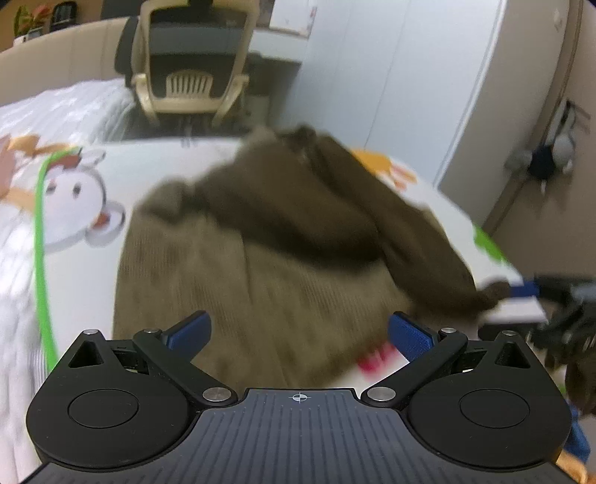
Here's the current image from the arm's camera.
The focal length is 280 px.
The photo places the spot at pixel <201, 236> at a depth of 20.8 centimetres.
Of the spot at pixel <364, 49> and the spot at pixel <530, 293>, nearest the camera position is the spot at pixel <530, 293>.
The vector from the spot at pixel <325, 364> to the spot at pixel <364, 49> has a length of 124.1 centimetres.
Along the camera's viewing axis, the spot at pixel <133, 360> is 8.2 centimetres out.
